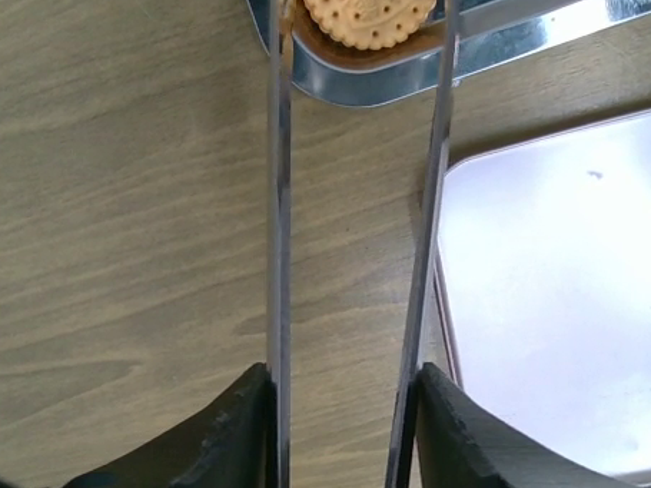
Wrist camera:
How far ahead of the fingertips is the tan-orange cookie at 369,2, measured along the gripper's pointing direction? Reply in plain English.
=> I'd say 4.6 in.
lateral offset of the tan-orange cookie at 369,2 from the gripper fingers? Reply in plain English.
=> Probably 0.4 in to the right.
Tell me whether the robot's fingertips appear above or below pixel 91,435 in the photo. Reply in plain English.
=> The robot's fingertips appear above pixel 91,435 in the photo.
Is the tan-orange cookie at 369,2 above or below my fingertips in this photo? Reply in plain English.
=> The tan-orange cookie at 369,2 appears above the fingertips in the photo.
